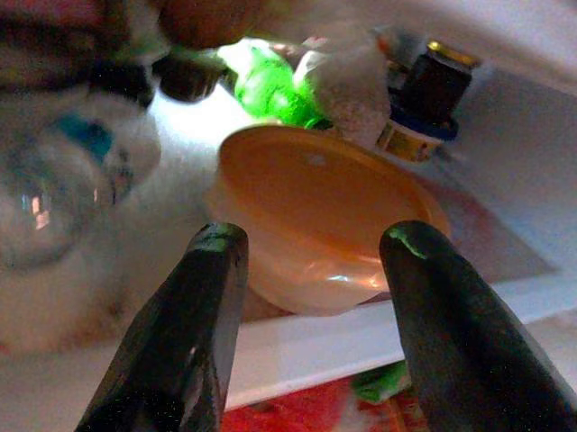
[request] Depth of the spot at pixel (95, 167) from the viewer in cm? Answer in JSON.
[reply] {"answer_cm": 18}
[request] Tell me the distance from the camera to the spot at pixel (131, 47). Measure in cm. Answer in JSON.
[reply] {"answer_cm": 24}
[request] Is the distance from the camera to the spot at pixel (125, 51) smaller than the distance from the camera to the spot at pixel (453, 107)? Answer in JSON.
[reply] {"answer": true}
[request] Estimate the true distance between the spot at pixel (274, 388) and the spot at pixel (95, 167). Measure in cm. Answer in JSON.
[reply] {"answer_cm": 13}
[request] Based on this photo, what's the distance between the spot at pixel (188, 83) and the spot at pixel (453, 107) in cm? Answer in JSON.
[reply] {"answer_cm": 27}
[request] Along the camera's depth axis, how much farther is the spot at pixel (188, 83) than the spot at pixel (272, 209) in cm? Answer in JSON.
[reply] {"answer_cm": 14}
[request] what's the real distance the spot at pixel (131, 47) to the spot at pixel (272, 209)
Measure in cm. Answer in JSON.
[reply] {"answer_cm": 17}
